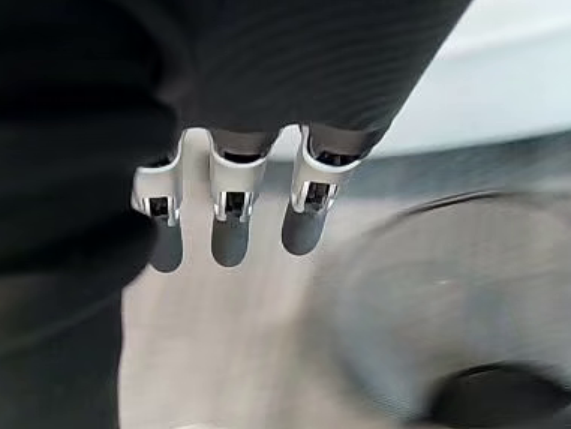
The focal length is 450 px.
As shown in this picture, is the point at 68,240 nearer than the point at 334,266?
Yes

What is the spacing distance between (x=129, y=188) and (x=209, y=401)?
643 millimetres

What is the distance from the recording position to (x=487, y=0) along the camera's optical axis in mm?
374

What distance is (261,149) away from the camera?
0.433ft

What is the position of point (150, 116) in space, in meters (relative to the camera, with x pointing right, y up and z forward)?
(-0.018, 0.013, 0.060)

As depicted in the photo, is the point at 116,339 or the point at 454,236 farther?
the point at 454,236

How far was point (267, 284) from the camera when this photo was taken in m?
0.69

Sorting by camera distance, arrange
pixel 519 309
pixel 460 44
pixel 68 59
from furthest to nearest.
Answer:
pixel 519 309 → pixel 460 44 → pixel 68 59

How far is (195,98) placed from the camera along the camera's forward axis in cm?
7.6

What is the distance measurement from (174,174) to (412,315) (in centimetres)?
52.5

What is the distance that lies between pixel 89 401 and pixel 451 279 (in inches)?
23.84

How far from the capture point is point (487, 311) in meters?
0.58

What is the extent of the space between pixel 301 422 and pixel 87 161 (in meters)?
0.60

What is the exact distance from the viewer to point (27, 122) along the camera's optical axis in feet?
0.15

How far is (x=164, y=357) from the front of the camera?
691 mm

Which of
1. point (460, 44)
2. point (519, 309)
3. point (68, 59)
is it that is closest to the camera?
point (68, 59)

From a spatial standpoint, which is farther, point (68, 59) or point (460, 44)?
point (460, 44)

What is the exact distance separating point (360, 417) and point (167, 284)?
37.9 cm

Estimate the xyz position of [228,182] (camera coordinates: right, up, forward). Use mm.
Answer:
(-19, 11, 151)

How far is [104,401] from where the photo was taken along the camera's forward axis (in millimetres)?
60

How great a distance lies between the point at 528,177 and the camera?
0.65 meters

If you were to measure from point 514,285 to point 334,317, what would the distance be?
21.4 centimetres

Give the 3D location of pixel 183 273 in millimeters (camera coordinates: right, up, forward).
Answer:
(-174, -100, 753)
